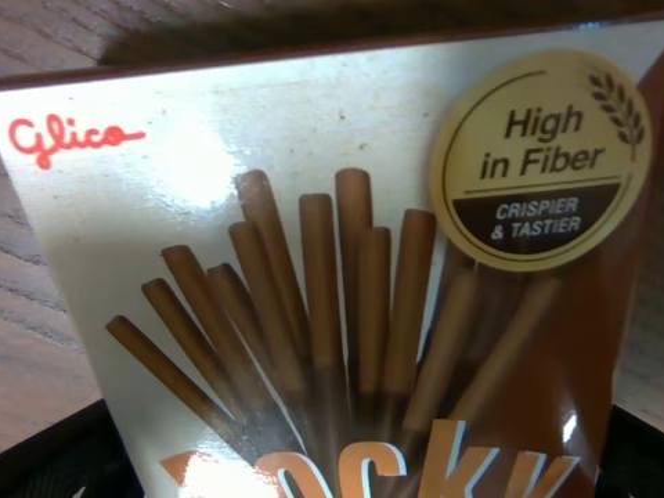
I need the actual distance from the spot at pixel column 516, row 141 to the spot at pixel column 381, row 450, not the on-screen one. No need to be exact. Say it as you would aloud. Five centimetres
Quick one: depth of the spot at pixel column 162, row 429? No need to be exact. Say it as you would aloud. Seven centimetres
If I'm looking through this camera, how far away is the spot at pixel column 516, row 141? No need to be exact. Say it as you would aloud. Five centimetres
How far is the spot at pixel column 26, row 40 from me, looking through this camera? No need to be exact. Say it as you would aloud. Seven centimetres
